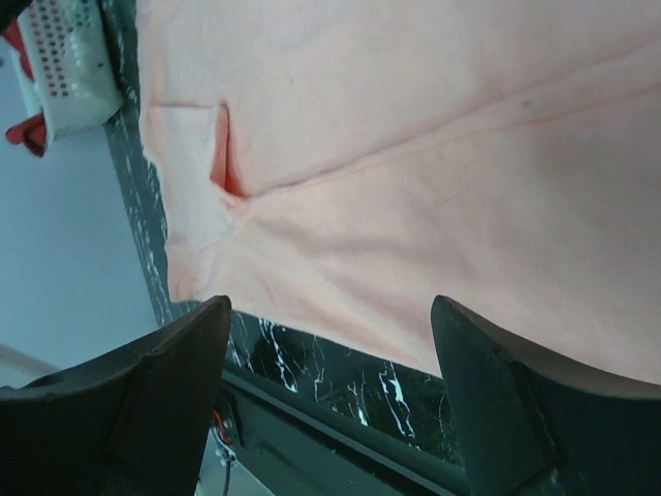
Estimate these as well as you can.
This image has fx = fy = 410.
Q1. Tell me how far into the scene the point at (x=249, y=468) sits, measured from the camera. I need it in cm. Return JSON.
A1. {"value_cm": 55.3}

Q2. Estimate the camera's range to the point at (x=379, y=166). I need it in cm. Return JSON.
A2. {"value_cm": 22.2}

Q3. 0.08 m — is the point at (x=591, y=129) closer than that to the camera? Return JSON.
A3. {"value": false}

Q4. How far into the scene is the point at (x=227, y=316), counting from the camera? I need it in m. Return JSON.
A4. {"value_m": 0.146}

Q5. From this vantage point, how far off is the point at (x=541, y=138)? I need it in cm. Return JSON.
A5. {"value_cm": 15.3}

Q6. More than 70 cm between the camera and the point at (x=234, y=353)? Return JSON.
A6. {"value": false}

